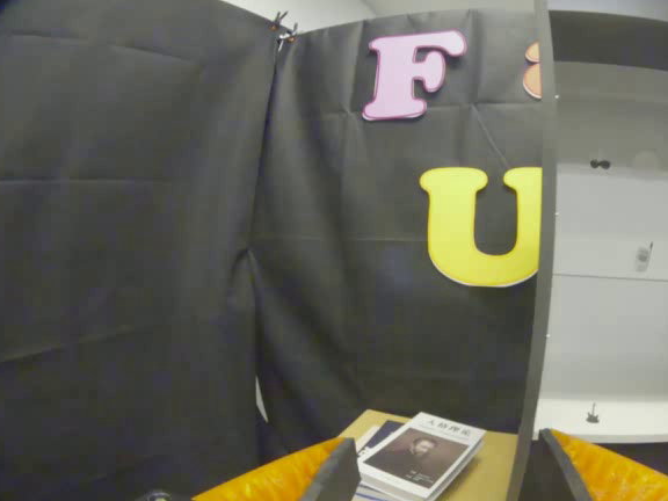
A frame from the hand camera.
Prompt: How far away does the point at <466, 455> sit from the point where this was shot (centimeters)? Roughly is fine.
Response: 58 cm

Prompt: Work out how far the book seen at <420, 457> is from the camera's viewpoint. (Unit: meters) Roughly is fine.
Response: 0.59 m

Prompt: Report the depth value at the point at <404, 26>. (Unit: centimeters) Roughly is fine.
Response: 99 cm

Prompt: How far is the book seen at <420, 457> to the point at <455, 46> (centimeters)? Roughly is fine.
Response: 118 cm

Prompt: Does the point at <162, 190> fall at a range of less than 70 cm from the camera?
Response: No

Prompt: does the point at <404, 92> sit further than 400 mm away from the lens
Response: Yes

